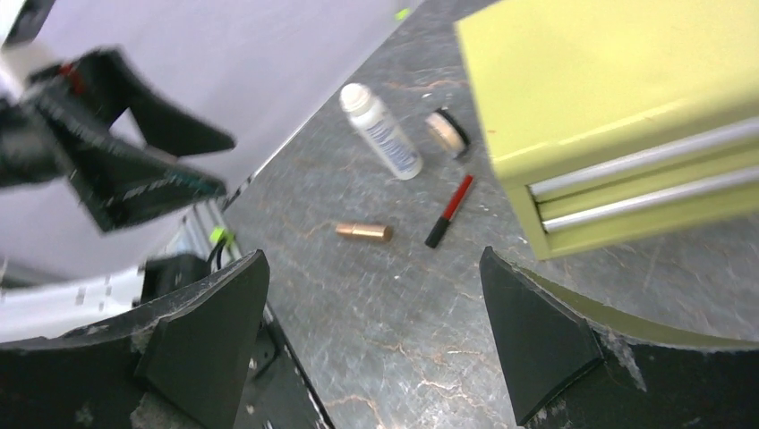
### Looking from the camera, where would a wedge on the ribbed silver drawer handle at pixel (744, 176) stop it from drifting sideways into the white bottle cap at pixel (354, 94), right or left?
left

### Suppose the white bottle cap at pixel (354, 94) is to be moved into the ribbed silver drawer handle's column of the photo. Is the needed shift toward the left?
no

